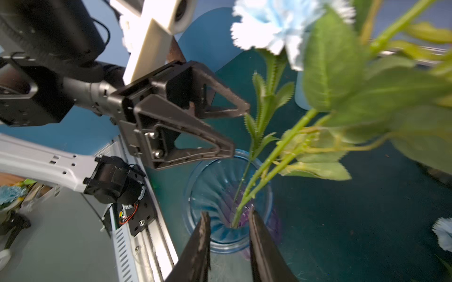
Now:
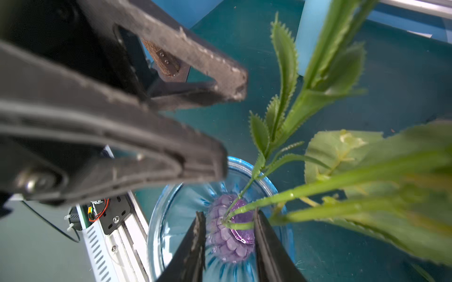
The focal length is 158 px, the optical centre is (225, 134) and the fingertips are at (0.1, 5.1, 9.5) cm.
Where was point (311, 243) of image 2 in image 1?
[313, 255]
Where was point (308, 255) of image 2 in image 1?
[311, 267]
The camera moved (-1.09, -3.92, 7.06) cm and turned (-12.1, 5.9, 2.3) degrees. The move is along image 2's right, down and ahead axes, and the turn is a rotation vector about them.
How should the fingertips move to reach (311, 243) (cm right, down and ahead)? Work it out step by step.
In image 1: (313, 255)
Lens distortion: small
With the camera's turn undone = (313, 255) rotated by (12.1, -5.9, -2.3) degrees = (287, 202)
Disparity in y = 202 − 243 = -41 px
Pixels from centre = 202 − 134 = 68 px
Depth = (focal length × move down − pixels from centre × move ahead) ÷ disparity = (158 × (-3.92) − 68 × 7.06) ÷ (-41) = (-619.36 − 480.08) ÷ (-41) = -1099.44 ÷ (-41) = 26.8 cm
Right of the camera ≈ 14.5 cm
Down from the camera ≈ 17.3 cm
From the fingertips = (right, down, depth) − fingertips = (14.5, 17.3, 26.8) − (0.1, 5.1, 9.5) = (14.4, 12.2, 17.3) cm
Between the fingers? no
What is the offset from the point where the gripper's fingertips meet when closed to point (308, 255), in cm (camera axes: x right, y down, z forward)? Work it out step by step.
In image 1: (311, 267)
Lens distortion: small
With the camera's turn undone = (311, 267) rotated by (12.1, -5.9, -2.3) degrees = (285, 211)
Disparity in y = 211 − 255 = -44 px
Pixels from centre = 211 − 134 = 77 px
Depth = (focal length × move down − pixels from centre × move ahead) ÷ disparity = (158 × (-3.92) − 77 × 7.06) ÷ (-44) = (-619.36 − 543.62) ÷ (-44) = -1162.98 ÷ (-44) = 26.4 cm
Right of the camera ≈ 13.9 cm
Down from the camera ≈ 19.0 cm
From the fingertips = (right, down, depth) − fingertips = (13.9, 19.0, 26.4) − (0.1, 5.1, 9.5) = (13.8, 13.9, 16.9) cm
Between the fingers? no
